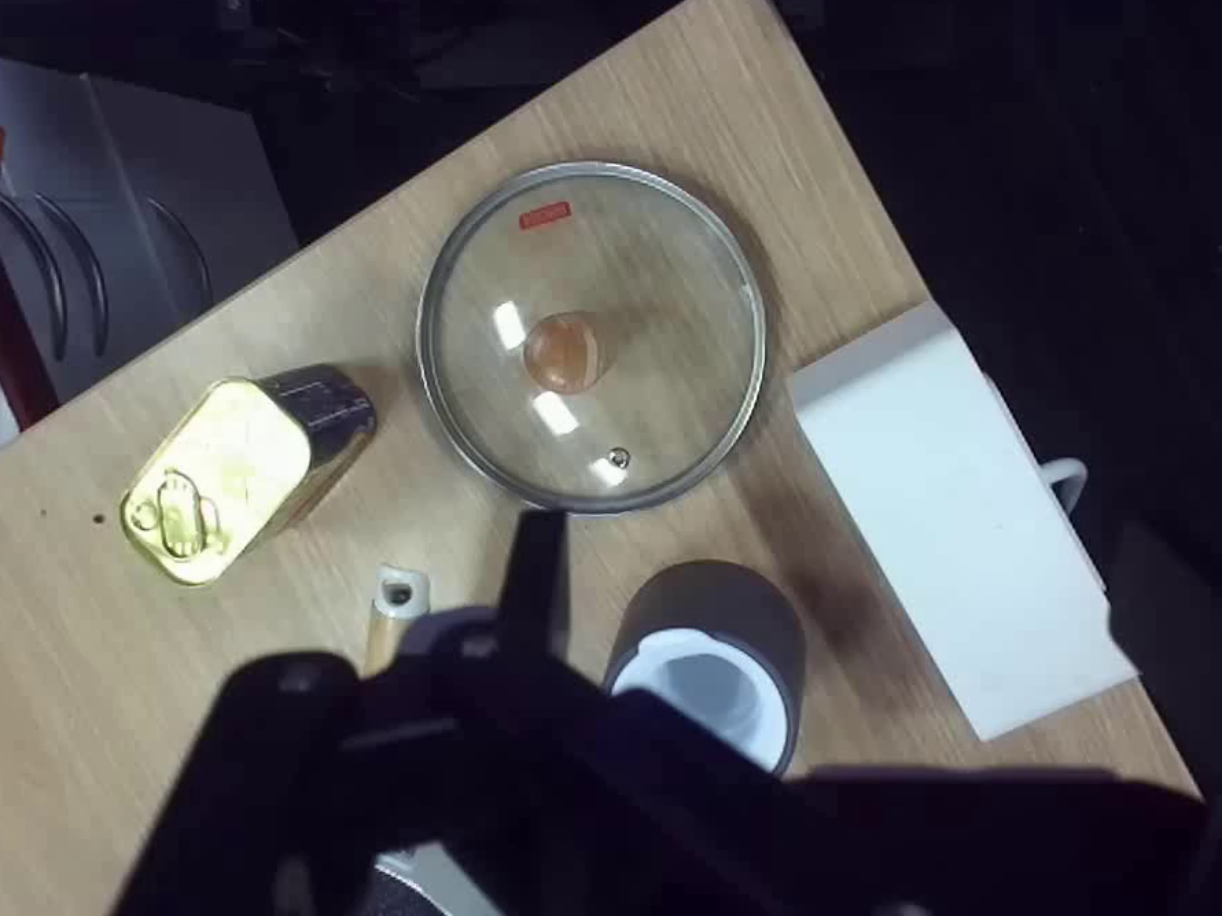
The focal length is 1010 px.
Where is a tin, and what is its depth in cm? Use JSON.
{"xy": [261, 447], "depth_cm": 44.4}
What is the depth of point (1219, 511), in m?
1.15
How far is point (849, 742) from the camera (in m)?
0.52
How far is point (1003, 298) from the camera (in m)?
1.14
